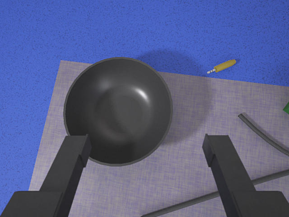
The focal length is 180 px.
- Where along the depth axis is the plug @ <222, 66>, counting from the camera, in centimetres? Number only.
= 27.9
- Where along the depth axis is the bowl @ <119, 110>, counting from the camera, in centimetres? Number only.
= 28.4
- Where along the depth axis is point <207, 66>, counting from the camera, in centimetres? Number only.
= 29.1
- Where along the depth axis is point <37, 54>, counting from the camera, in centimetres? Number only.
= 31.8
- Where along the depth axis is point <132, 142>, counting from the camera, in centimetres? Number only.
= 26.8
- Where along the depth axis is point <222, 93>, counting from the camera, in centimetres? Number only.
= 28.1
